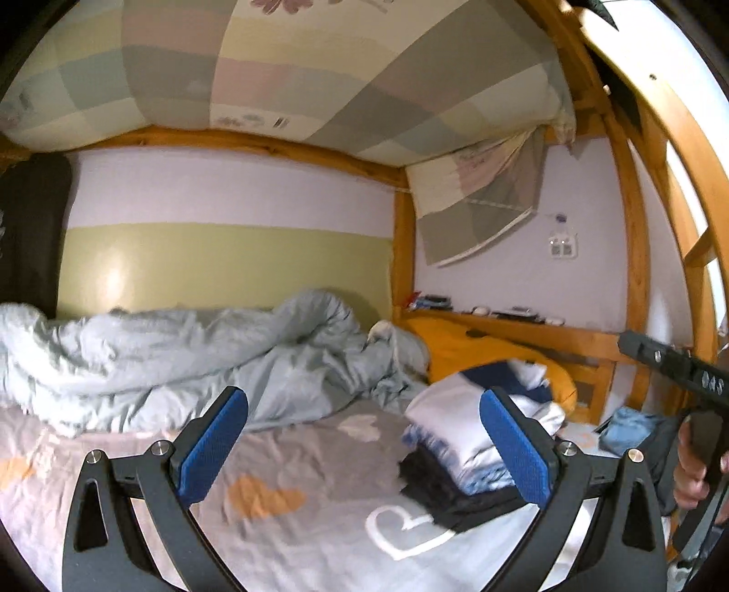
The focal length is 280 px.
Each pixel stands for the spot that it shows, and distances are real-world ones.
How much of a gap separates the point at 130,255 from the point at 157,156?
38.1 cm

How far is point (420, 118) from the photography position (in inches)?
27.09

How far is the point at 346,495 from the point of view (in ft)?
1.35

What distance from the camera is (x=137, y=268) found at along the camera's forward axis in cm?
73.8

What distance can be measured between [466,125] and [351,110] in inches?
14.20

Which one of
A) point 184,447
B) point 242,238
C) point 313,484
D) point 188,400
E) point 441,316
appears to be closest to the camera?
point 184,447

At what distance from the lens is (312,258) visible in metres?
1.12

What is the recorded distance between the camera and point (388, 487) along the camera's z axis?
17.09 inches

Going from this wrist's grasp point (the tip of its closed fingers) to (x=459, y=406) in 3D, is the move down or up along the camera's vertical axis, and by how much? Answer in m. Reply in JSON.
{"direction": "down", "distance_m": 0.118}

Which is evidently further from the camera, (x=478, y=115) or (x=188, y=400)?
(x=478, y=115)

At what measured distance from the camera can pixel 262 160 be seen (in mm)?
955

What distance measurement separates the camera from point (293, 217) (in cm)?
105.8

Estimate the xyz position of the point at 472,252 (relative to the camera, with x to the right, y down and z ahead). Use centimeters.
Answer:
(44.1, -22.1, 106.4)

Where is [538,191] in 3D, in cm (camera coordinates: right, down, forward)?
(61.1, -40.8, 78.4)

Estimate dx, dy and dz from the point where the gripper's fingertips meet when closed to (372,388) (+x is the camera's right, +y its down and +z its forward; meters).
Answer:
(0.029, 0.222, 0.740)

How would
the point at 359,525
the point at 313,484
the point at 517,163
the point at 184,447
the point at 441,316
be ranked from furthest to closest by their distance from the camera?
the point at 441,316 → the point at 517,163 → the point at 313,484 → the point at 359,525 → the point at 184,447

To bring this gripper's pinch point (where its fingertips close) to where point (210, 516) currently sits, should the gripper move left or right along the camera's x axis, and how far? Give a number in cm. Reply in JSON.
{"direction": "left", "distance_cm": 24.3}

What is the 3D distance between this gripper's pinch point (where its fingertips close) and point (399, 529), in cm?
36.4

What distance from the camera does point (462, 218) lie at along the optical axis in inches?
39.52

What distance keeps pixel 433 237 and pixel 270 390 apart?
0.87m

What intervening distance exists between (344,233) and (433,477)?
1.03 meters

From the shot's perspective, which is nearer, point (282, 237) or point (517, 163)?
point (517, 163)

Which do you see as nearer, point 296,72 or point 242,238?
point 296,72

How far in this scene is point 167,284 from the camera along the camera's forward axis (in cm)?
80.7

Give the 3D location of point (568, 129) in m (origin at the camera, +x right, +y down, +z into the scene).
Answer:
(0.605, -0.527, 0.531)

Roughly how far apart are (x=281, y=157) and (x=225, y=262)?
0.47 metres

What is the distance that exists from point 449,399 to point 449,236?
0.80 meters
